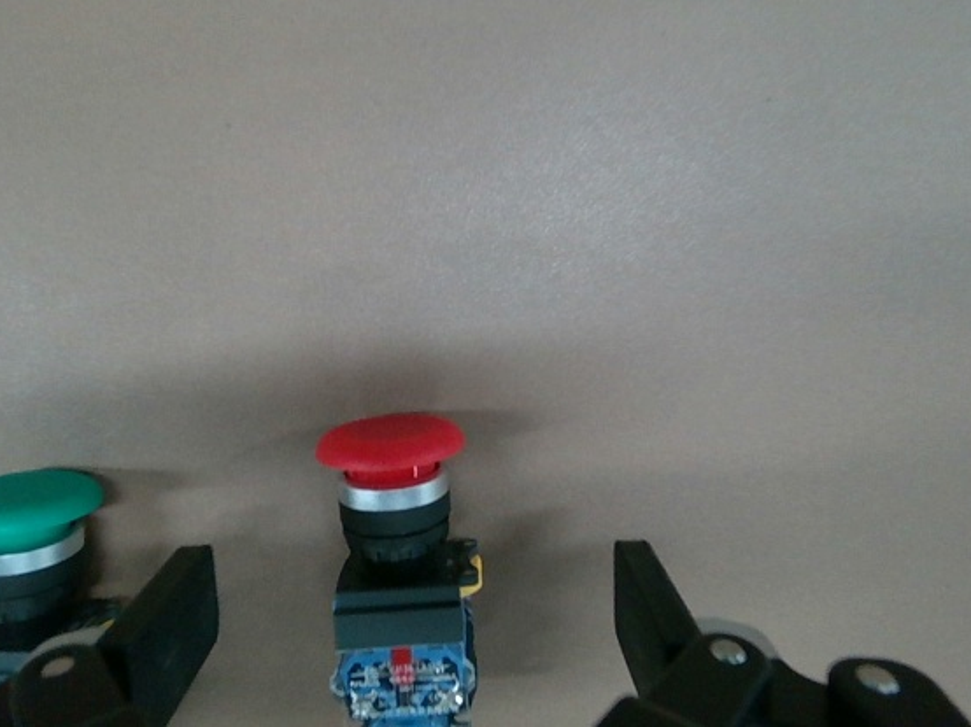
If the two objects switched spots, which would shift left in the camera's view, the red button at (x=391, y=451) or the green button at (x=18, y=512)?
the red button
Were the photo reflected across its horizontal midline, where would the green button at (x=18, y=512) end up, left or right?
left
